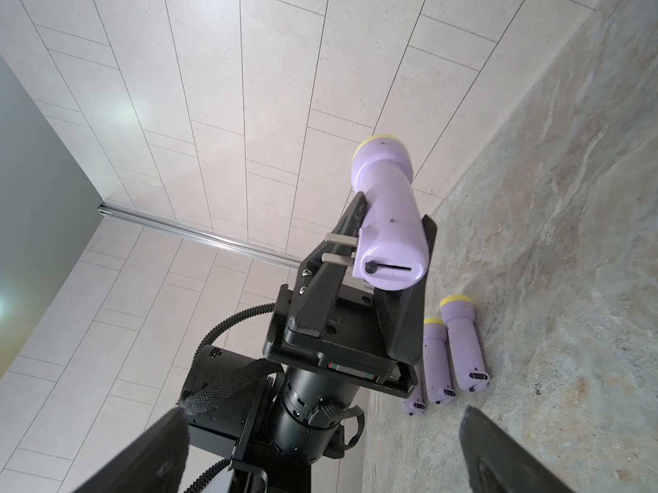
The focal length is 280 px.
What's the camera depth reading for the plug @ 342,239? Answer in a sentence.

The plug @ 342,239 sits 0.149 meters from the camera.

Tell me how far into the scene the spot at pixel 353,51 sits, measured from the camera. Answer in a sentence.

The spot at pixel 353,51 lies at roughly 0.455 meters from the camera.

How far back from the lens is the spot at pixel 382,84? Answer in a sentence.

Relative to the camera, the spot at pixel 382,84 sits at a depth of 0.482 meters.

